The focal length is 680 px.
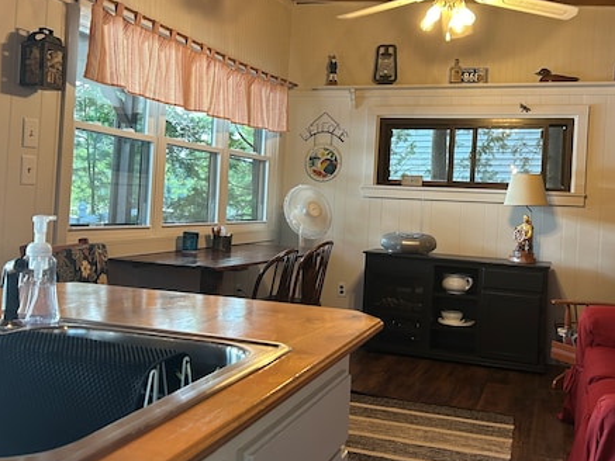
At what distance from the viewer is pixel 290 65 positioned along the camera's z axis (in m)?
5.80

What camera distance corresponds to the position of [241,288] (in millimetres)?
5024

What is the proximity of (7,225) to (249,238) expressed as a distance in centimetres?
250

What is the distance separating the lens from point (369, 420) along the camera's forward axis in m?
3.57

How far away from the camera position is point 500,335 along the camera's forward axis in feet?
15.8

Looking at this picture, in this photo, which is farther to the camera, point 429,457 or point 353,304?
point 353,304

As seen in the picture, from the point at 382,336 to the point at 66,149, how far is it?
280 centimetres

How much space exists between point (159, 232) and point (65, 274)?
1149mm

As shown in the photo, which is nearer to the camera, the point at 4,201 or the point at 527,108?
the point at 4,201

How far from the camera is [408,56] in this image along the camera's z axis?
5.44 metres

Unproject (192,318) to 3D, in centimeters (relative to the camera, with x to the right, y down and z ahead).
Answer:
(-28, 21, 164)

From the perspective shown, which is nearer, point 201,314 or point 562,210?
point 201,314

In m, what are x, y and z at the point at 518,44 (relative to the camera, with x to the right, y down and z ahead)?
(1.63, -1.43, 5.10)

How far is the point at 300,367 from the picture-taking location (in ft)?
4.12

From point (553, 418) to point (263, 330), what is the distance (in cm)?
274

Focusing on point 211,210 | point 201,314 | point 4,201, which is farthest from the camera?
point 211,210

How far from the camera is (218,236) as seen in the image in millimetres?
4705

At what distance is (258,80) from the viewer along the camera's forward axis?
5.10 m

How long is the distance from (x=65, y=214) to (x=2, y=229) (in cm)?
39

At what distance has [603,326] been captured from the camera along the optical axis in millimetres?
3436

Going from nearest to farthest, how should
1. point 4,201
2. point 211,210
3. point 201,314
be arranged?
point 201,314 → point 4,201 → point 211,210

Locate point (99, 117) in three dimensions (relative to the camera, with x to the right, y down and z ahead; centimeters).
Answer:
(-113, -62, 368)

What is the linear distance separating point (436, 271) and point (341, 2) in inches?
94.9
